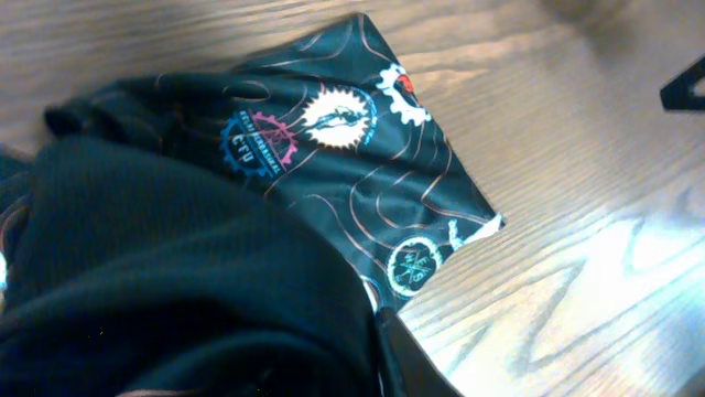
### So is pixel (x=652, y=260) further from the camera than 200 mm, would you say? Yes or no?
yes

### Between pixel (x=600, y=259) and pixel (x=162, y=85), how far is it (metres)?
0.369 m

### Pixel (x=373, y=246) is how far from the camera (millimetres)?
242 mm

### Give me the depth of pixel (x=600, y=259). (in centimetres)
31.7 cm

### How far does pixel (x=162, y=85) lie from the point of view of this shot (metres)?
0.203 m

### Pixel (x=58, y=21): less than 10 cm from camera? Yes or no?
no

